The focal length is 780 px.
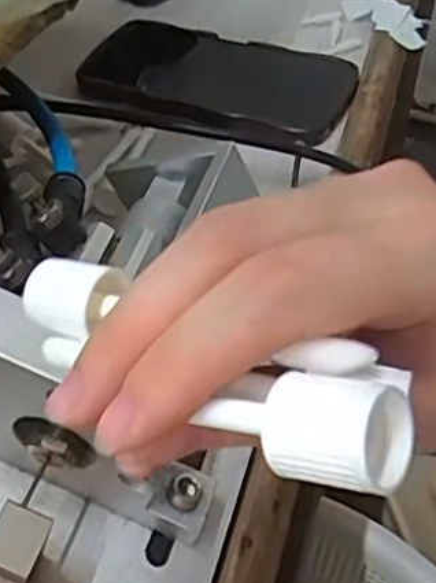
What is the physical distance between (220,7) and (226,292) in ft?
1.61

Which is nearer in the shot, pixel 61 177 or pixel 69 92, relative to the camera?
pixel 61 177

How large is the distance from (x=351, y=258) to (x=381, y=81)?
35.1 cm

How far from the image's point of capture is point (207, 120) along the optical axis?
0.46 m

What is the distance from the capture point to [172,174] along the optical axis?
1.020 feet

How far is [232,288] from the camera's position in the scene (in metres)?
0.15

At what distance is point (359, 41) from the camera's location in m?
0.51

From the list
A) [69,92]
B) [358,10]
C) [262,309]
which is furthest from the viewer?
[358,10]

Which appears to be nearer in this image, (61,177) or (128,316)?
(128,316)

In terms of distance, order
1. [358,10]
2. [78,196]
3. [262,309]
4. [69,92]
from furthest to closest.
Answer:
1. [358,10]
2. [69,92]
3. [78,196]
4. [262,309]

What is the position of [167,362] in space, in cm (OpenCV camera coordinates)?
(-1.0, 1.4, 15.1)

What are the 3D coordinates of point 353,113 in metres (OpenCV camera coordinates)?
(0.080, -0.106, 0.461)

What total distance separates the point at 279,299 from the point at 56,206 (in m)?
0.13

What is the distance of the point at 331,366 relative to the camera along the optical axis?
15.2 centimetres

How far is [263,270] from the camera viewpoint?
148 mm

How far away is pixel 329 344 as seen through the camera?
0.15 meters

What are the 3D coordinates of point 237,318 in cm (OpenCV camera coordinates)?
(0.4, 0.5, 14.7)

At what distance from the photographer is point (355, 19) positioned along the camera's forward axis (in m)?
0.53

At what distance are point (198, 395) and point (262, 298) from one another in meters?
0.02

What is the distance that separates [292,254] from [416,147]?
5.094ft

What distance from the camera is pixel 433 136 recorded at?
159.8 cm

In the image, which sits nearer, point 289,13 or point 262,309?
point 262,309

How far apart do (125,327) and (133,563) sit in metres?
0.13
